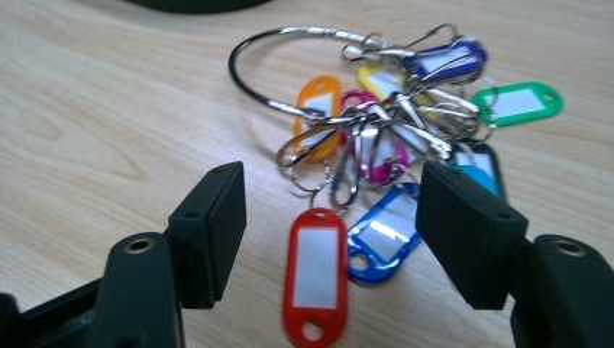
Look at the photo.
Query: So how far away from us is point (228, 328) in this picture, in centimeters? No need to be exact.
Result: 10 cm
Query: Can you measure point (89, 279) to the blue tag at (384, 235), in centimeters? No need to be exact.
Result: 11 cm
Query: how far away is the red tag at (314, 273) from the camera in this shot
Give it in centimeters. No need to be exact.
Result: 11 cm
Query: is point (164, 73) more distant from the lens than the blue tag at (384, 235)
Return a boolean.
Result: True
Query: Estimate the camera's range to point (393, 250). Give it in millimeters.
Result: 115 mm
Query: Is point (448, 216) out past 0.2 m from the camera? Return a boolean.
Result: False
